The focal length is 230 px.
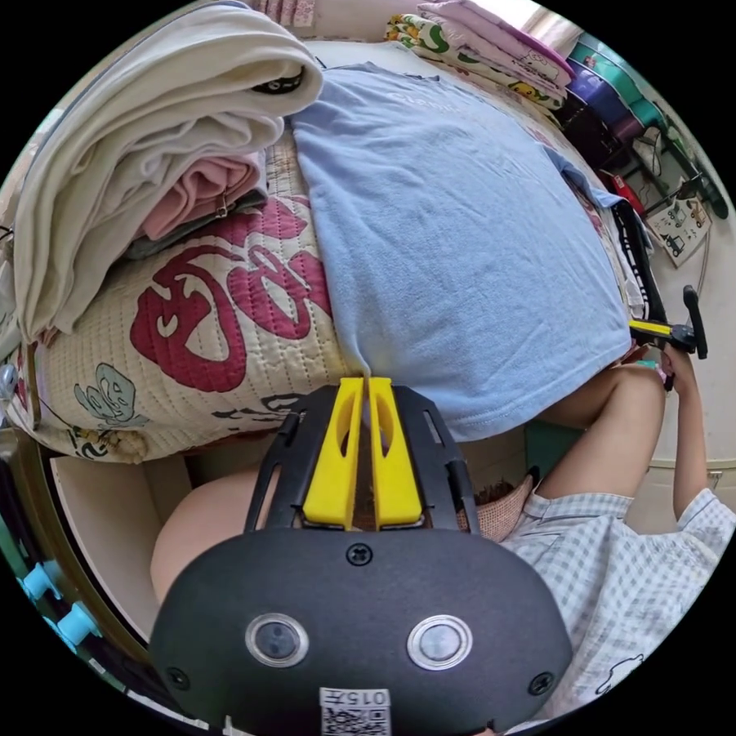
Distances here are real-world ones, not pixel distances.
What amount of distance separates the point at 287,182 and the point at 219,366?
20.5 centimetres

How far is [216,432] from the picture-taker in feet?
0.73

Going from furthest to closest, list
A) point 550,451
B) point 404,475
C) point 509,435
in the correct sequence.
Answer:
point 509,435, point 550,451, point 404,475

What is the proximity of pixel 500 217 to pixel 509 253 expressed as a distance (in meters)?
0.05

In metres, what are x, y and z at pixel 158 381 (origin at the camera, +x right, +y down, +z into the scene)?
(-0.161, 0.009, 0.132)

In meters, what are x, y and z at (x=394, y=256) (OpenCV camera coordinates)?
(0.021, -0.088, 0.170)

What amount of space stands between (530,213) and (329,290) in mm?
307

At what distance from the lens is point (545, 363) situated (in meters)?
0.19

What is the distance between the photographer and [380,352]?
168mm

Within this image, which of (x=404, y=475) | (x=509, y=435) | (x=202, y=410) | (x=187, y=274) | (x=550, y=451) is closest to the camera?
(x=404, y=475)

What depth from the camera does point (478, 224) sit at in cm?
19.7

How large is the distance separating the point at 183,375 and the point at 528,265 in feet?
1.14

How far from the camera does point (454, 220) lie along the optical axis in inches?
7.50

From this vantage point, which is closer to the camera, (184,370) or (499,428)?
(184,370)

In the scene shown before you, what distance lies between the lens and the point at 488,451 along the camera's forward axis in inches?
30.82

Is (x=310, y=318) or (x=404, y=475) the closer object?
(x=404, y=475)

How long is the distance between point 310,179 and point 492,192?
222 millimetres

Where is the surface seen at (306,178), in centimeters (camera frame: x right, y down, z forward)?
(-5.9, -18.7, 17.6)

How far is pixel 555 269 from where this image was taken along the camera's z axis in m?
0.22

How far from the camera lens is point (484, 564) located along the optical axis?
40 millimetres

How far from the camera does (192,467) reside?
0.45 meters

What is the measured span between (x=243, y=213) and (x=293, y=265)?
0.09m

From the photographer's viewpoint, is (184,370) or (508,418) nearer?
(184,370)
